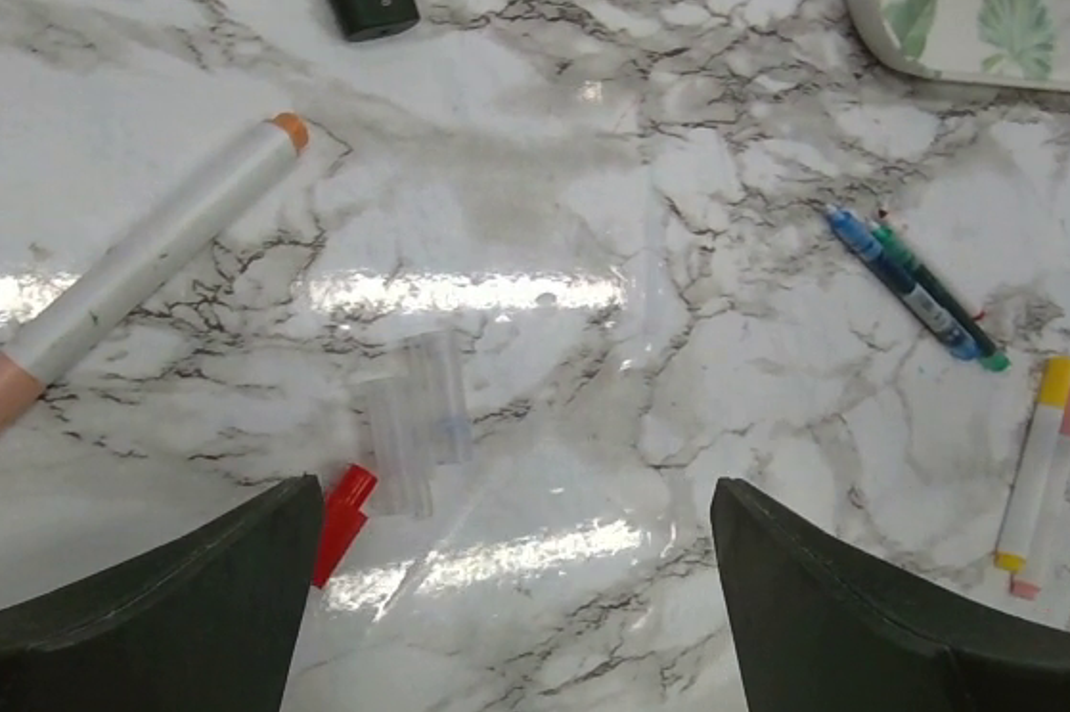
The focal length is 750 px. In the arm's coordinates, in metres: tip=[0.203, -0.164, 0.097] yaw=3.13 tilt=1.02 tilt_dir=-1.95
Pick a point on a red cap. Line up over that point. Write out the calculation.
Red cap: at (341, 513)
Going straight down, the gripper lands at: (384, 479)
Gap right in the image ≈ -0.015 m
Gap up in the image ≈ -0.008 m
Image right, in the arm's axes = (cos(yaw), sin(yaw)) = (cos(3.13), sin(3.13)) = (-1.000, 0.012)
Image up, in the arm's axes = (-sin(yaw), cos(yaw)) = (-0.012, -1.000)
Move = gap right × image right + gap up × image up = -0.015 × (-1.000, 0.012) + (-0.008) × (-0.012, -1.000) = (0.015, 0.008) m
Goal = tip + move = (0.203, -0.164) + (0.015, 0.008) = (0.218, -0.156) m
Length of the move = √(0.015² + 0.008²) = 0.017 m
Lined up before the move (within 0.02 m)? 0.017 < 0.02, so yes
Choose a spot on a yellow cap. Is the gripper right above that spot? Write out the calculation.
Yellow cap: at (1061, 370)
Going straight down, the gripper lands at: (384, 479)
Gap right in the image ≈ 0.374 m
Gap up in the image ≈ 0.047 m
Image right, in the arm's axes = (cos(yaw), sin(yaw)) = (cos(3.13), sin(3.13)) = (-1.000, 0.012)
Image up, in the arm's axes = (-sin(yaw), cos(yaw)) = (-0.012, -1.000)
Move = gap right × image right + gap up × image up = 0.374 × (-1.000, 0.012) + 0.047 × (-0.012, -1.000) = (-0.375, -0.043) m
Goal = tip + move = (0.203, -0.164) + (-0.375, -0.043) = (-0.172, -0.207) m
Length of the move = √((-0.375)² + (-0.043)²) = 0.377 m
Lined up (within 0.02 m)? 0.377 ≥ 0.02, so no
